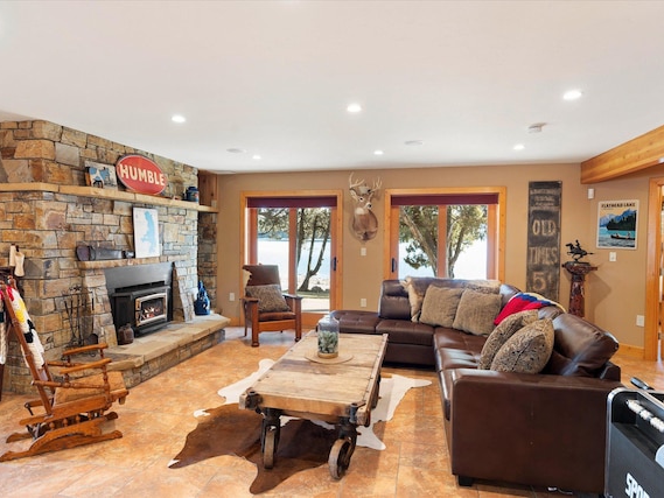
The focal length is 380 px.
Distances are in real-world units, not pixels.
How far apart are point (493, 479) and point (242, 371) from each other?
2.66 metres

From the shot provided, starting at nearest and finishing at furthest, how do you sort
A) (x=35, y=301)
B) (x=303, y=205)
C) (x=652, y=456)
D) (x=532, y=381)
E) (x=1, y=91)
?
(x=652, y=456), (x=532, y=381), (x=1, y=91), (x=35, y=301), (x=303, y=205)

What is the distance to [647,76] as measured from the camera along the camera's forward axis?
2.37 m

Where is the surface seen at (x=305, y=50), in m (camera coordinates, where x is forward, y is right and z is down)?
(2.09, -0.15, -1.08)

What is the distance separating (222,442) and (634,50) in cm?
341

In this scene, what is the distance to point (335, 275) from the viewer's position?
5868mm

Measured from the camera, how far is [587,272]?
15.9 feet

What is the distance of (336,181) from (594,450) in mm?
4471

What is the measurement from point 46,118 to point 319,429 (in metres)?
3.48

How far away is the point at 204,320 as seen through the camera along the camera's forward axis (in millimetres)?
5201

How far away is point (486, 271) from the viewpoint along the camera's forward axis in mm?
5580

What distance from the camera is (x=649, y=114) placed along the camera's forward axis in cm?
312

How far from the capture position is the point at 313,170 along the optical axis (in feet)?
19.1

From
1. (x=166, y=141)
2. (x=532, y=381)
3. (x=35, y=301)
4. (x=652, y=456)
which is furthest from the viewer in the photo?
(x=166, y=141)

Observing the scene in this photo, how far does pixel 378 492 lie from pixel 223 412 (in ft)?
4.90

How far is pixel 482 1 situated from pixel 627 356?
16.2 feet

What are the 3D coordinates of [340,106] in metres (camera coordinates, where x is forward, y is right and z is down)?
(2.98, 0.06, -1.10)

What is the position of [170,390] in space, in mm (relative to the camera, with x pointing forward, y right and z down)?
(3566, -1499, 1314)

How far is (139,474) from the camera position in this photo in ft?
7.51

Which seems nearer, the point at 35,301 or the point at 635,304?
the point at 35,301

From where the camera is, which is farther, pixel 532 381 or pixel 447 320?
pixel 447 320

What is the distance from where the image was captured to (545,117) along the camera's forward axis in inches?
126
